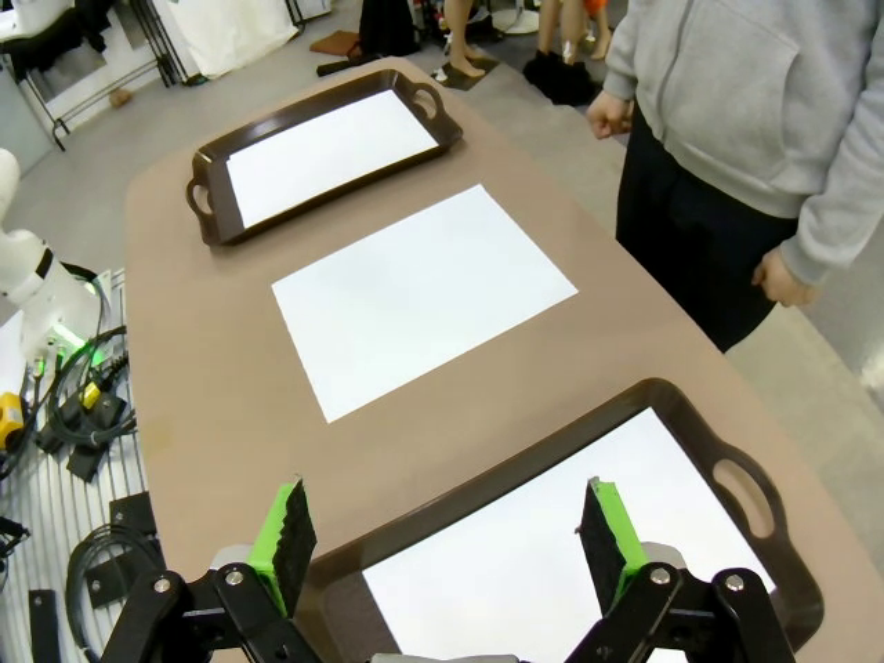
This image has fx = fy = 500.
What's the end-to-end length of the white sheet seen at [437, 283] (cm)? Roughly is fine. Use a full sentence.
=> End to end, the white sheet seen at [437, 283] spans about 29 cm.
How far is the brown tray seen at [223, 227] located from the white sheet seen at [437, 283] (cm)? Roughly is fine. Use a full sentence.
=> The brown tray seen at [223, 227] and the white sheet seen at [437, 283] are 34 cm apart.
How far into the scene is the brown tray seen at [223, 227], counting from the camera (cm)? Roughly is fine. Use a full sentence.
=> The distance from the camera to the brown tray seen at [223, 227] is 65 cm.
